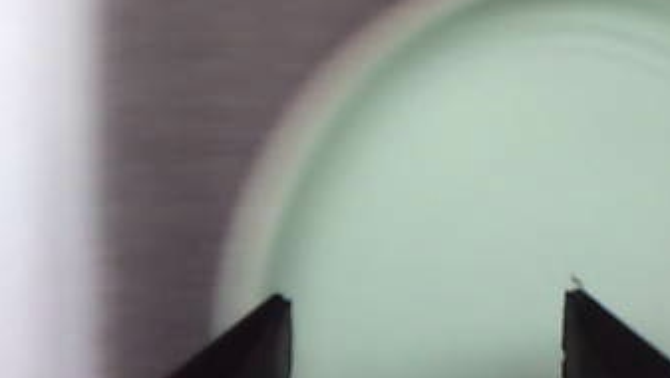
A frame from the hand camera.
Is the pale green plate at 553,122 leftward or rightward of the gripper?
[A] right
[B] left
[A]
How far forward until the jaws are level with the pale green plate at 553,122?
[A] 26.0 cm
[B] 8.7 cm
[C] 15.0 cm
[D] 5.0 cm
[C]
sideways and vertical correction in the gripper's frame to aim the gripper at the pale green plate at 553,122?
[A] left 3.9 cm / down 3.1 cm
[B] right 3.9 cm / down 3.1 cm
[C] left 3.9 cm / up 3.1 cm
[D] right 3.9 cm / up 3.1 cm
[B]
